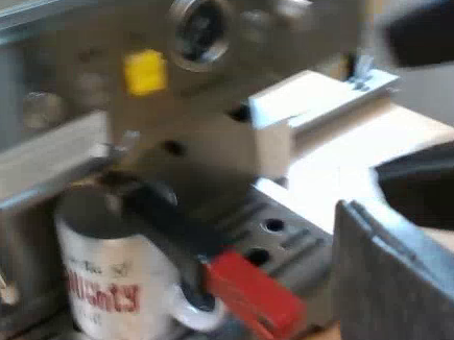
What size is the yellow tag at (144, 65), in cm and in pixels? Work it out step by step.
True span: about 2.5 cm
Opposite edges: (143, 49), (148, 94)
Span in pixels = sqrt((148 - 143)^2 + (94 - 49)^2) = 45 px
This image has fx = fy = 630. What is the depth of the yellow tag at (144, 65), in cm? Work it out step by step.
Distance = focal length * true span / span in pixels = 630 * 2.5 / 45 = 35.0 cm
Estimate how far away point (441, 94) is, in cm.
148.1
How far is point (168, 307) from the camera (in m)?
0.452
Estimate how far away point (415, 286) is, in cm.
8.6
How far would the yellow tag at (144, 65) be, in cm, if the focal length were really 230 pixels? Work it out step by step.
Distance = focal length * true span / span in pixels = 230 * 2.5 / 45 = 12.8 cm
